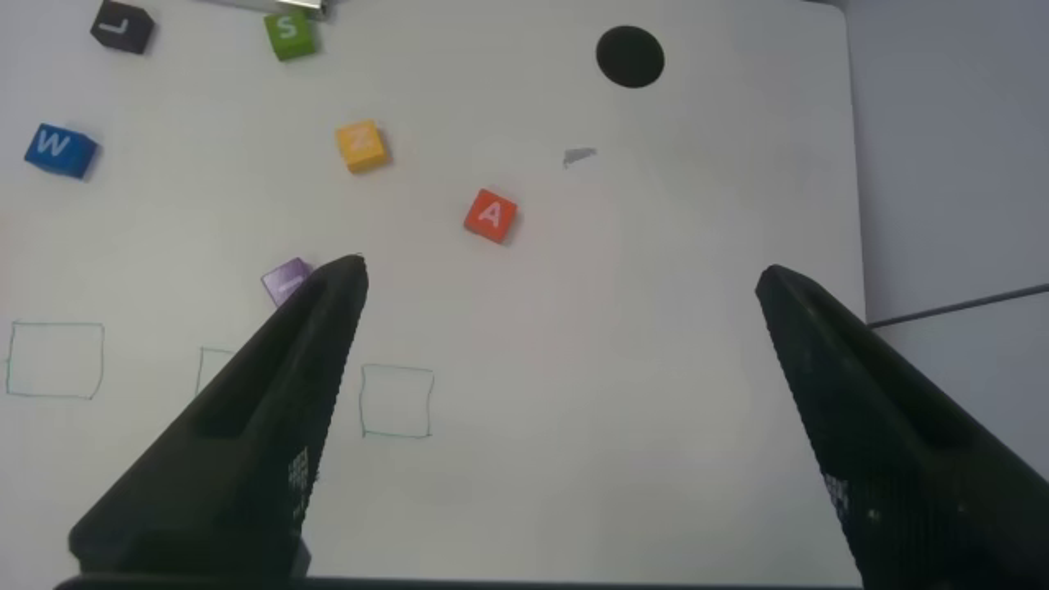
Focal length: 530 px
(1) Fingers open to 2 centimetres. Is the yellow block at 358,140 narrow enough for them?
Solution: no
(2) Moving the green square toward the yellow block at 358,140: up or down, as seen in the picture?
Solution: down
(3) With the gripper camera fixed, should the green square be shifted right or left to centre it horizontally?
Solution: right
